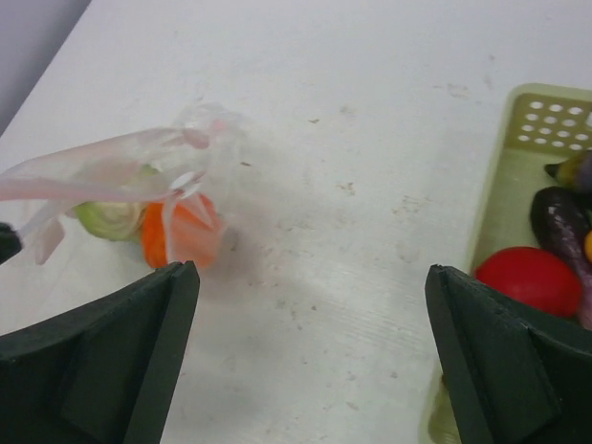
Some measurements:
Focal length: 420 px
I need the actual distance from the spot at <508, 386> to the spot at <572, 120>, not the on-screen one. 331 mm
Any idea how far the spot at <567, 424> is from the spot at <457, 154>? 381 mm
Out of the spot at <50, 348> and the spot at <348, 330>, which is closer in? The spot at <50, 348>
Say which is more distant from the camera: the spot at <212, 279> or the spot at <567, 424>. The spot at <212, 279>
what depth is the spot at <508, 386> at 85 mm
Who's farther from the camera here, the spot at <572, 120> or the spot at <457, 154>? The spot at <457, 154>
